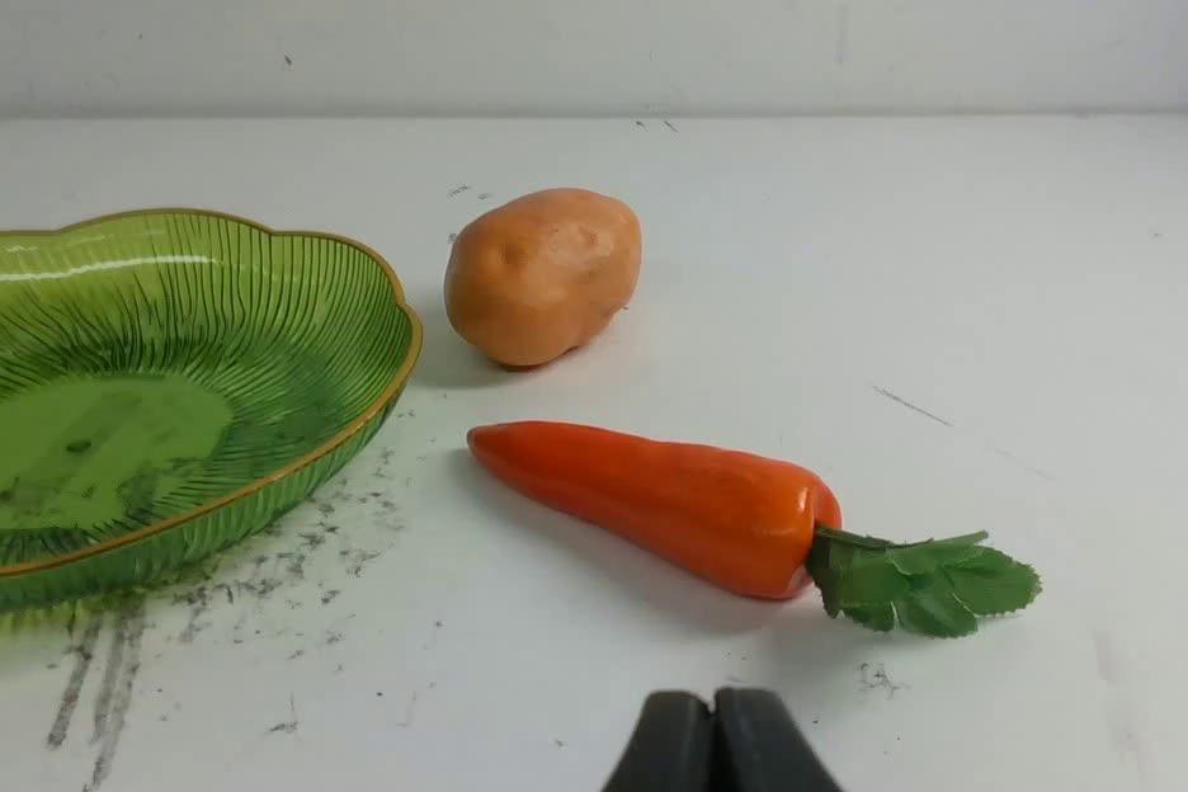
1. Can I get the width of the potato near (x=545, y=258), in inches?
~3.4 in
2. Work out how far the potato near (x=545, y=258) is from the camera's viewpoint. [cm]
~44.0 cm
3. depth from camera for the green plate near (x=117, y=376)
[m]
~0.457 m
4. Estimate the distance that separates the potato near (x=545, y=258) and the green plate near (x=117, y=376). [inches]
~7.0 in
